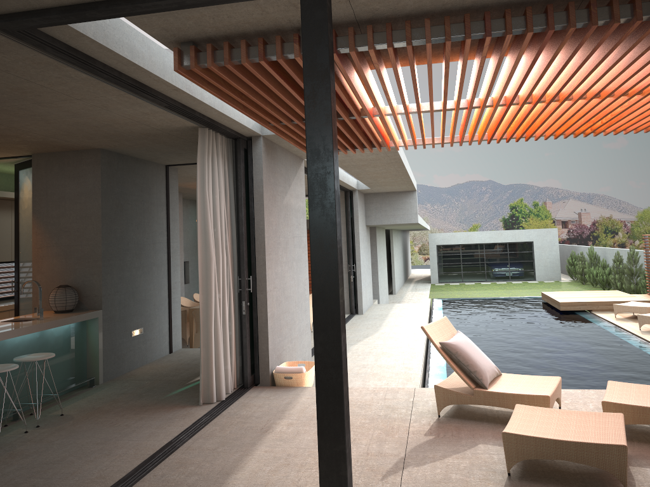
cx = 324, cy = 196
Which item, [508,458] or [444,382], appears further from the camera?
[444,382]

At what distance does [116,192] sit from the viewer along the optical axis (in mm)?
7495

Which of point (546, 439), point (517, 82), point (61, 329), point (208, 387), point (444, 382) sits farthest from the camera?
point (61, 329)

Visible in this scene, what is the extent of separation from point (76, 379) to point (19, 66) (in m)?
4.27

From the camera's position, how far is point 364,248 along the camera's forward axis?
1564 centimetres

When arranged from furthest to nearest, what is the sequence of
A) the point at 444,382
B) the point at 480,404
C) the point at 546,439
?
the point at 444,382
the point at 480,404
the point at 546,439

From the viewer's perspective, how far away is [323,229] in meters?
2.46

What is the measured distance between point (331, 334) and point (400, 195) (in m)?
13.8

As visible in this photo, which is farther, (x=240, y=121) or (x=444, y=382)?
(x=240, y=121)

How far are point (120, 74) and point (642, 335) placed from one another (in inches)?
399

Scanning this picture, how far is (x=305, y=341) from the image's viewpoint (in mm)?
8353

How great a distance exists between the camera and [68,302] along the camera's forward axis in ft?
22.4

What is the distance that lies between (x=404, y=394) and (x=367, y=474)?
2.06m

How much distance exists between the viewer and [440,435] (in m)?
4.71

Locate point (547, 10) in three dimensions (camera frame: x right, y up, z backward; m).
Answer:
(1.23, 1.03, -3.10)

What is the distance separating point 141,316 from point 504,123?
551 centimetres

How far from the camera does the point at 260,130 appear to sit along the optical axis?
22.1 ft

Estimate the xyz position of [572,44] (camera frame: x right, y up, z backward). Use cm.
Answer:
(154, 95, -348)

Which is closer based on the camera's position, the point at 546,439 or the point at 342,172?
the point at 546,439

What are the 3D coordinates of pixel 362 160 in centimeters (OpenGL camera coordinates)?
(62, 60, -936)

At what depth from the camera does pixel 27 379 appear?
546 centimetres

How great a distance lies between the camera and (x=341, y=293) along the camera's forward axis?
96.9 inches

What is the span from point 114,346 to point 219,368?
2.04 metres
